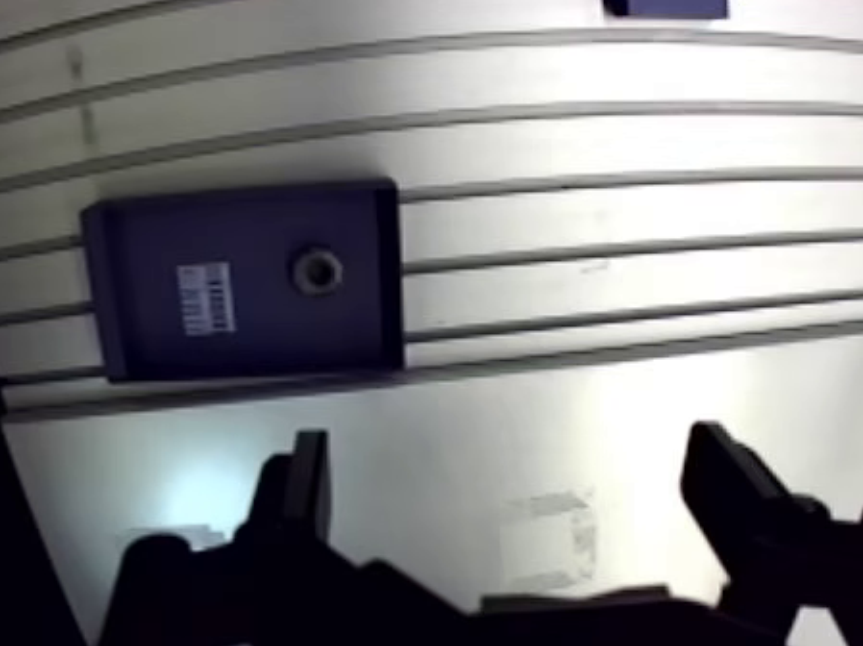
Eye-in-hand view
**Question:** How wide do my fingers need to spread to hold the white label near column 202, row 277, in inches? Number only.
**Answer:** 1.4

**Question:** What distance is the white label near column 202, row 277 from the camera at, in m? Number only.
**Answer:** 0.494

